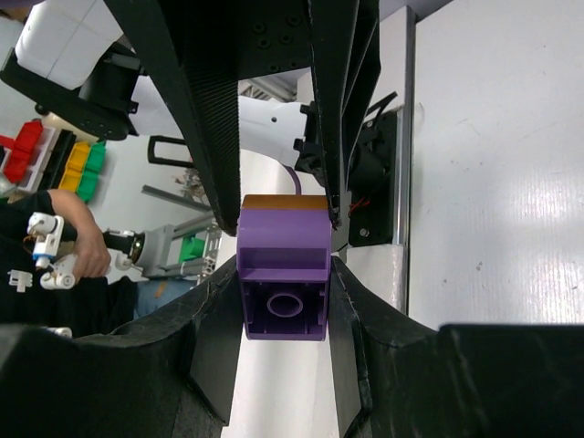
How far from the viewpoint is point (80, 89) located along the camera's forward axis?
0.360 meters

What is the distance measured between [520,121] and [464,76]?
11.0 centimetres

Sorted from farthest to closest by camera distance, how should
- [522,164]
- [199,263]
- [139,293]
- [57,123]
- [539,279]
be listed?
[57,123] > [139,293] > [199,263] > [522,164] > [539,279]

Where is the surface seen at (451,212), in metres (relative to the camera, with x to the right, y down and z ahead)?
(0.177, -0.006, 0.414)

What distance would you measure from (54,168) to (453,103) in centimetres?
216.7

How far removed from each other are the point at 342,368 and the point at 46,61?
0.380 metres

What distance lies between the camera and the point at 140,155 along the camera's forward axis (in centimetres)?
220.4

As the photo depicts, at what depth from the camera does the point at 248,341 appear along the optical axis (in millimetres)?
657

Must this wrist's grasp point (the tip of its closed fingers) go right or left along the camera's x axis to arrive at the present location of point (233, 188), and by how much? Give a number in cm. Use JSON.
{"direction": "left", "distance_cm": 1.9}

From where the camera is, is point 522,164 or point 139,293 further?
point 139,293

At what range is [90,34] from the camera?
0.288m

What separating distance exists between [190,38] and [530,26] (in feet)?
1.467

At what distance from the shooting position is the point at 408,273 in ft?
1.447

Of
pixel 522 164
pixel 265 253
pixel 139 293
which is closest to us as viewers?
pixel 265 253

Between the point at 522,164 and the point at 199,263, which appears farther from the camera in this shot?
the point at 199,263

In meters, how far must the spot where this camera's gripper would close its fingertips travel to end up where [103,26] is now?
0.257

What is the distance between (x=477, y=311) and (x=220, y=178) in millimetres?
329

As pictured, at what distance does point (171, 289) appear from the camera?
972 millimetres

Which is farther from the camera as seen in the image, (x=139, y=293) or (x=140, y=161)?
(x=140, y=161)

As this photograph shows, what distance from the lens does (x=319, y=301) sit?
0.135 m

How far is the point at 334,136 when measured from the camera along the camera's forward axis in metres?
0.114

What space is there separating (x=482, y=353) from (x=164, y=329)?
6.1 centimetres

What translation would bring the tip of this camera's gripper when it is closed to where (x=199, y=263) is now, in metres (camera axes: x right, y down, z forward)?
(-0.231, 0.091, 0.704)

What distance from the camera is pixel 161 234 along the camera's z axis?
1.055m

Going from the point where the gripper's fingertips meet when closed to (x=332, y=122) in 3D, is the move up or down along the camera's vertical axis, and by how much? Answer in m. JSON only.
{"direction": "up", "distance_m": 0.048}

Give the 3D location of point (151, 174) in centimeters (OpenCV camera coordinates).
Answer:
(-91.1, -26.3, 220.4)

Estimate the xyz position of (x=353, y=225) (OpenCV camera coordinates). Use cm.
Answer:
(7.8, 1.2, 51.4)
